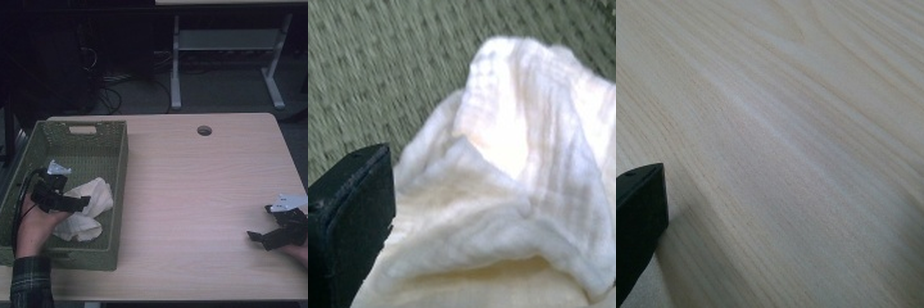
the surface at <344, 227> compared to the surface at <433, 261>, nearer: surface at <344, 227>
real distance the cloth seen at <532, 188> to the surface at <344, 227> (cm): 11.0
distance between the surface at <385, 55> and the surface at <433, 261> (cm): 12.0
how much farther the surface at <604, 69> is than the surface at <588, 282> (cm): 3.7
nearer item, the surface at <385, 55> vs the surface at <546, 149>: surface at <546, 149>
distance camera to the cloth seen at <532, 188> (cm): 16.6
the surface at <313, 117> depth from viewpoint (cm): 19.4
